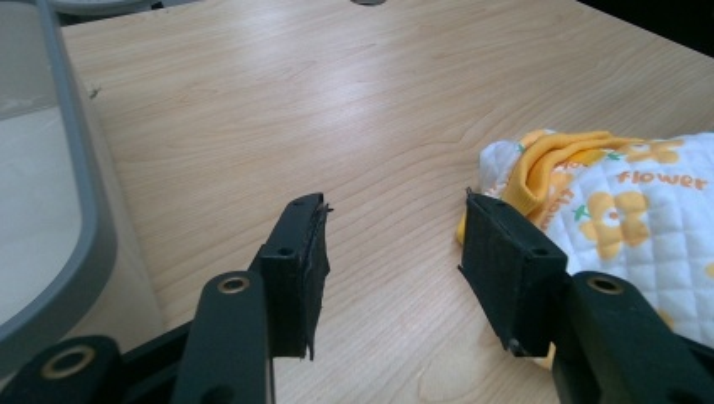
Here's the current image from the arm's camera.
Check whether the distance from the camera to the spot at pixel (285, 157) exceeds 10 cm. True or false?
True
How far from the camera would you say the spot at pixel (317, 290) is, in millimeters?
86 mm
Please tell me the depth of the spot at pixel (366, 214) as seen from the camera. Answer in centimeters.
24.0 cm
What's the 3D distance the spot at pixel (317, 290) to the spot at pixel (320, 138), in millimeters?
212 mm
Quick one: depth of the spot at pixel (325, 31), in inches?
15.6 in
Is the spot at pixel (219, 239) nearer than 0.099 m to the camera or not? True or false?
False
